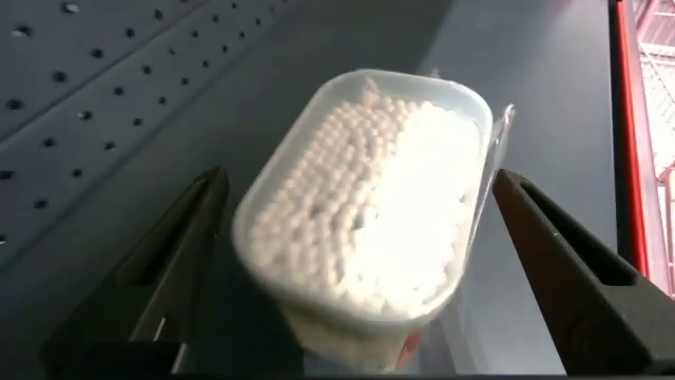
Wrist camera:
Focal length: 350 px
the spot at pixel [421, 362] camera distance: 14.5 cm
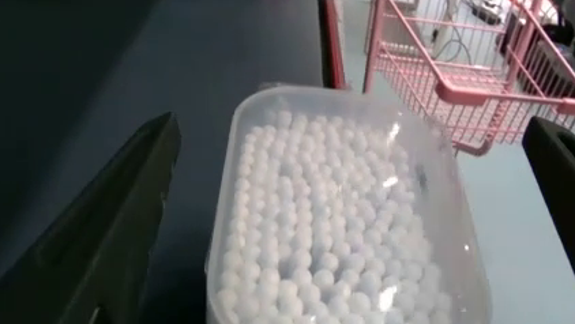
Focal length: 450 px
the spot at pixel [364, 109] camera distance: 14.7 cm
